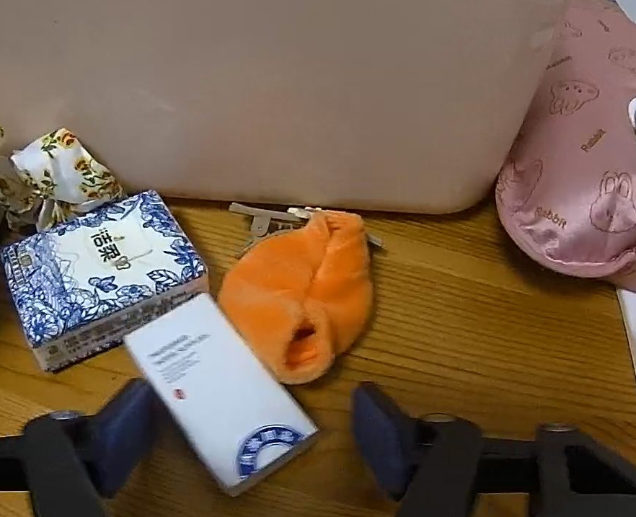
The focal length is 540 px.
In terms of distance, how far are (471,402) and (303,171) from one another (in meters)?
0.103

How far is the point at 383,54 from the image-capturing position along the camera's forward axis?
0.157 meters

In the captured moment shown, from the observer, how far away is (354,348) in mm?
182

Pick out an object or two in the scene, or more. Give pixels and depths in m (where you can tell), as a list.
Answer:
- blue-and-white tissue pack (107,269): 0.167 m
- beige plastic bin (215,52): 0.158 m
- pink hot-water bag (611,153)
- floral scrunchie (6,168): 0.168 m
- white box (222,399): 0.148 m
- orange pouch (308,290): 0.166 m

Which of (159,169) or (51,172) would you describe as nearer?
(51,172)

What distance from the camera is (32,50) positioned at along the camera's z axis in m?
0.155

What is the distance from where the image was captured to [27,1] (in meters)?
0.139

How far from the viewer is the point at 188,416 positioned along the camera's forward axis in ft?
0.470

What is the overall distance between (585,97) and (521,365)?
114mm

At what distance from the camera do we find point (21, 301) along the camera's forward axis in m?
0.155

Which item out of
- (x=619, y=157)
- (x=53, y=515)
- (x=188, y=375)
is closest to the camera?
(x=53, y=515)

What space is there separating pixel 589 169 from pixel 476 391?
92mm

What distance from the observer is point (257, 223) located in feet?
0.660

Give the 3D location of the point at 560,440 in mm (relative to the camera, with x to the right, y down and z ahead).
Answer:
(44, 32, 85)

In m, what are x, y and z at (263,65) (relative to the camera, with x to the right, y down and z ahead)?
(-0.016, -0.061, 0.162)

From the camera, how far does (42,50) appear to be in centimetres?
15.6

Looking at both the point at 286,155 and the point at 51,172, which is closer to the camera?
the point at 51,172

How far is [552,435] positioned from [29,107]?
0.645ft
